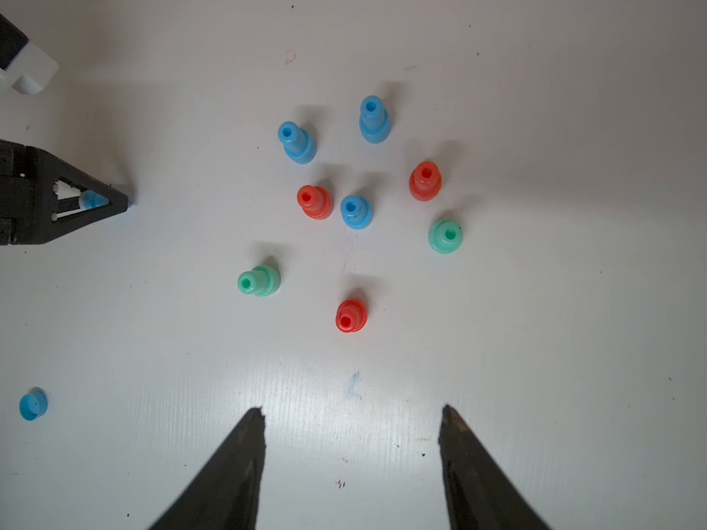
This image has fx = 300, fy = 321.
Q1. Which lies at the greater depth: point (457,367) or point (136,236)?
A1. Point (136,236) is further away.

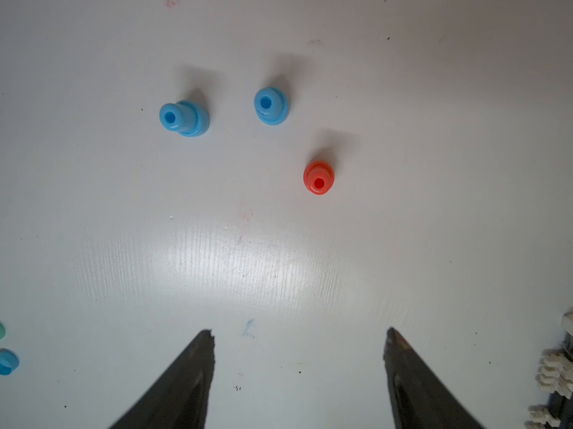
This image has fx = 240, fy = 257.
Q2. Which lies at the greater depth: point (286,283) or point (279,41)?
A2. Point (286,283) is further away.

